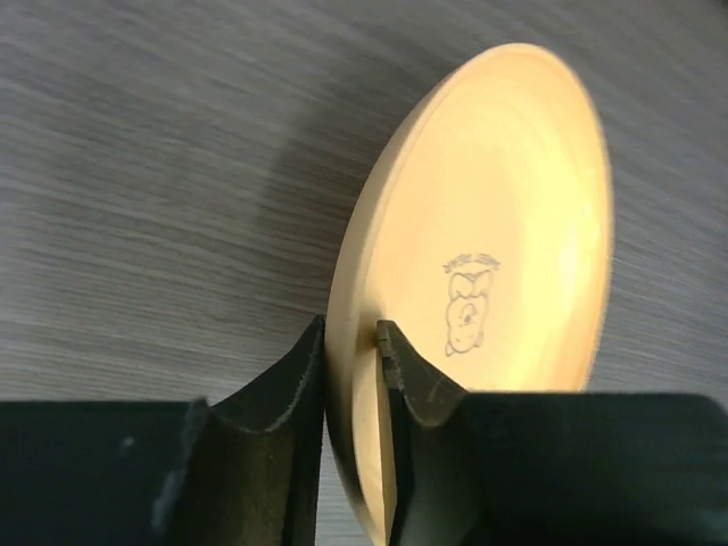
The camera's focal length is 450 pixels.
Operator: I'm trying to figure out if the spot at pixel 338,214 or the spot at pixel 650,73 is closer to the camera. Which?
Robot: the spot at pixel 338,214
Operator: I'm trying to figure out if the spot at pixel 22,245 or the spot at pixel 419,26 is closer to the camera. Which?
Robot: the spot at pixel 22,245
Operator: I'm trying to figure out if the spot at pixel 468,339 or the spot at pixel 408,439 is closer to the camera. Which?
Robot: the spot at pixel 408,439
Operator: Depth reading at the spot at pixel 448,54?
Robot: 20.2 centimetres
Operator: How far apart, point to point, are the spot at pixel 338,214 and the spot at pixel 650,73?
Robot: 20.7 centimetres
